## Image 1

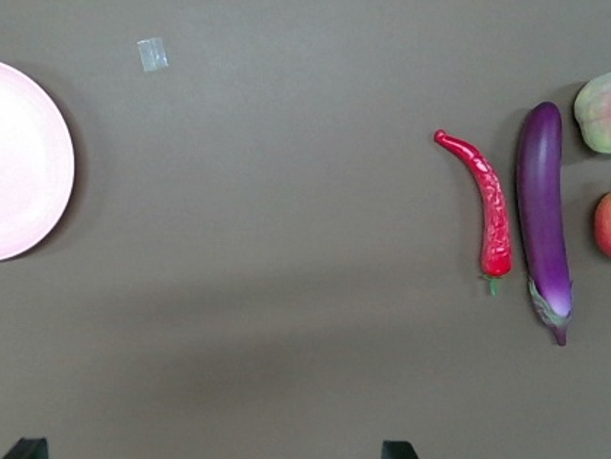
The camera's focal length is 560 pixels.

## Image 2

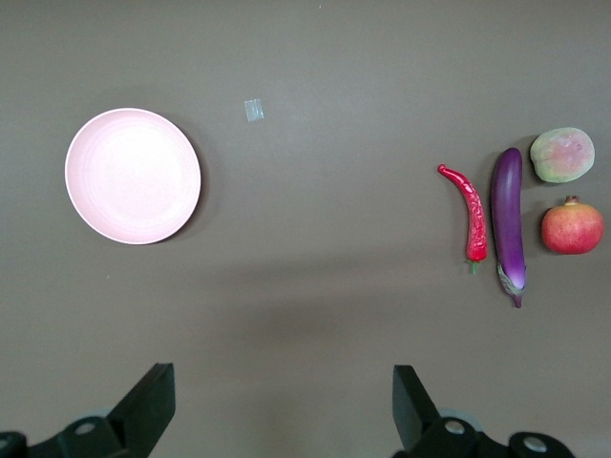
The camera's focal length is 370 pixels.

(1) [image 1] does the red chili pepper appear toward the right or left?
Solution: Right
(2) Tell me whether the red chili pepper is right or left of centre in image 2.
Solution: Right
